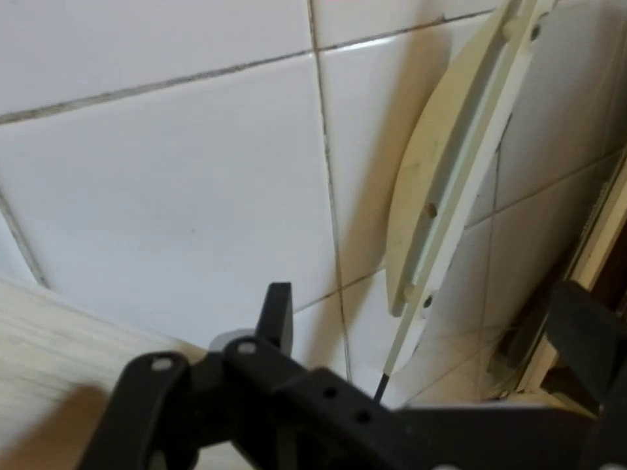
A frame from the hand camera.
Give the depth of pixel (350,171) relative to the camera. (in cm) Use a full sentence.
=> By my estimate, pixel (350,171) is 20.9 centimeters from the camera.
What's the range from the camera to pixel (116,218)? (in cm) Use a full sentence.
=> Relative to the camera, pixel (116,218) sits at a depth of 16.1 centimeters.
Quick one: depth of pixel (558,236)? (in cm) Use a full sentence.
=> Seen from the camera, pixel (558,236) lies at a depth of 34.1 centimeters.
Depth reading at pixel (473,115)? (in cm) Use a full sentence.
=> The range from the camera to pixel (473,115) is 20.2 centimeters.
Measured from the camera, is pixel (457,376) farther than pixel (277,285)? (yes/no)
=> Yes
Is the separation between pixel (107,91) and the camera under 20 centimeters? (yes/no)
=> Yes
